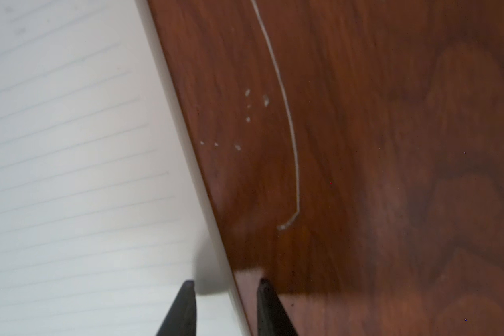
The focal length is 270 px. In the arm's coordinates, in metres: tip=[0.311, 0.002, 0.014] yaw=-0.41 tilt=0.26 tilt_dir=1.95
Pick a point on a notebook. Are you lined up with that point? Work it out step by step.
Notebook: pixel (37, 229)
Going straight down, the gripper lands at: (237, 286)
Error right in the image ~ -0.083 m
Error up in the image ~ 0.013 m
Image right, in the arm's axes = (cos(yaw), sin(yaw)) = (cos(-0.41), sin(-0.41)) = (0.917, -0.399)
Image up, in the arm's axes = (-sin(yaw), cos(yaw)) = (0.399, 0.917)
Move = error right * image right + error up * image up = -0.083 * (0.917, -0.399) + 0.013 * (0.399, 0.917) = (-0.071, 0.045) m
Goal = tip + move = (0.311, 0.002) + (-0.071, 0.045) = (0.240, 0.047) m
Length of the move = sqrt((-0.071)**2 + 0.045**2) = 0.084 m
Lined up (within 0.02 m)? 0.084 >= 0.02, so no
